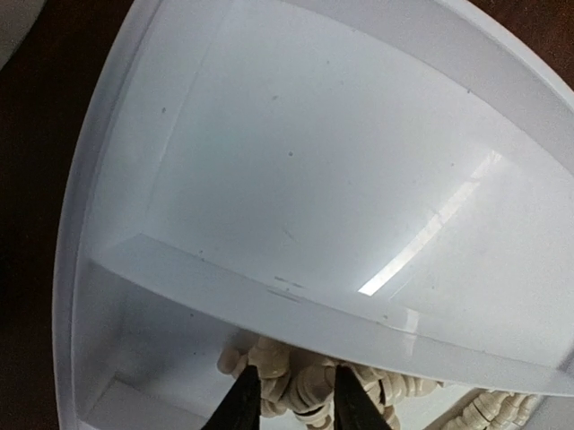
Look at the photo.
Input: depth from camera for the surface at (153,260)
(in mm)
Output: 90 millimetres
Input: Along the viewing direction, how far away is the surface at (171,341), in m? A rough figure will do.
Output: 0.11 metres
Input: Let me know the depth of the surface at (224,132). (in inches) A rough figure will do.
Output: 4 inches
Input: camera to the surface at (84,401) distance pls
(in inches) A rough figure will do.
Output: 3 inches
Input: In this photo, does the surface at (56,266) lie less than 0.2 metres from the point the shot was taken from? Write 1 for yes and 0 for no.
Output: 1
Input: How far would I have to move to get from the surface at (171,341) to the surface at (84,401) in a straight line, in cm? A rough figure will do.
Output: 5 centimetres
